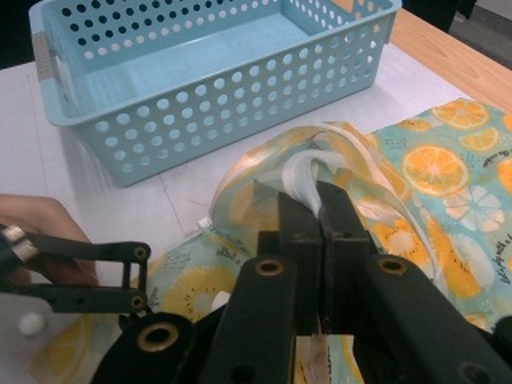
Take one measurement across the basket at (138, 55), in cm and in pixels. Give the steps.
Physical span ≈ 26.0 cm
Edges: (42, 92), (351, 92)
Span in pixels = 351 − 42 = 309 px
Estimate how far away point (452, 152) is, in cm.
29.0
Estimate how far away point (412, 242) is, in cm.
24.2
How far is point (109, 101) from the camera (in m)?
0.368
